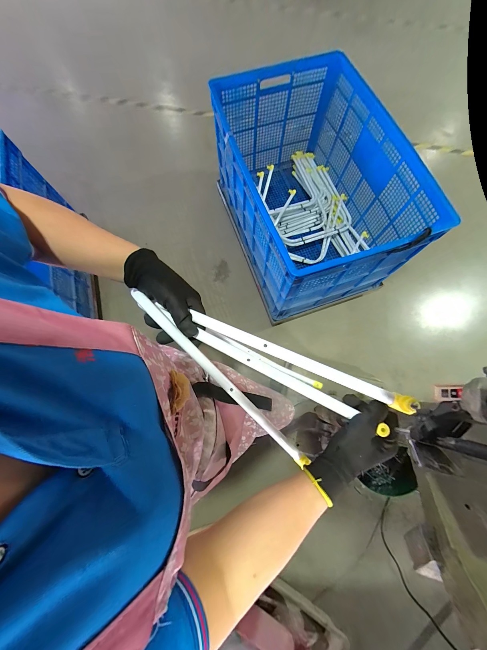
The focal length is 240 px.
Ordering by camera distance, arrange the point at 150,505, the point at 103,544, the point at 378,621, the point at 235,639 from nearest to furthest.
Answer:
the point at 103,544, the point at 150,505, the point at 235,639, the point at 378,621

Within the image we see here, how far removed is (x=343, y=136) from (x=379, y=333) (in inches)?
47.40

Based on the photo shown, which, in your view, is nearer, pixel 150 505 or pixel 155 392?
pixel 150 505

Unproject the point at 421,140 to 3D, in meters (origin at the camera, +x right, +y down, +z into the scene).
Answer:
(1.329, -1.383, 1.765)

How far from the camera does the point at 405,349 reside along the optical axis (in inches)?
62.23

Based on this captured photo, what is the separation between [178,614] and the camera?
195 millimetres

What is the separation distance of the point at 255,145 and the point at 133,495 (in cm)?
177.3

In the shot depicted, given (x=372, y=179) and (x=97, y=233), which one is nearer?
(x=97, y=233)

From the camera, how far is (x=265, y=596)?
3.535 ft

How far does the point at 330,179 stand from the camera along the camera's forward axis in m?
1.453

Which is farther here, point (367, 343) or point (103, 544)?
point (367, 343)

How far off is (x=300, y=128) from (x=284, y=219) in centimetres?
55.8

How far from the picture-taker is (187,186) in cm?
172.2

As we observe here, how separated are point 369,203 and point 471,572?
1.549 meters

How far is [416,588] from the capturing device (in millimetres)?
1131

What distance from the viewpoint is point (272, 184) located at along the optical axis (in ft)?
5.544

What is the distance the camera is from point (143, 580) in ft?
0.523

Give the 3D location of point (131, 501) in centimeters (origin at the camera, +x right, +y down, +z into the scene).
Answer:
(-7.6, 12.0, 16.1)

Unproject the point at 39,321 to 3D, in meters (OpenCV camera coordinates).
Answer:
(-0.148, -0.002, 0.171)

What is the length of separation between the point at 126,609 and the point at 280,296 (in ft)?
3.257

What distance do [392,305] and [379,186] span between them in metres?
0.745

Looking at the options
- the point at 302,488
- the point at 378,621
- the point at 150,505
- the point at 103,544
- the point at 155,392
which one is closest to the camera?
the point at 103,544

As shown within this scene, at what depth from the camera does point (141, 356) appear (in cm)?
22.4
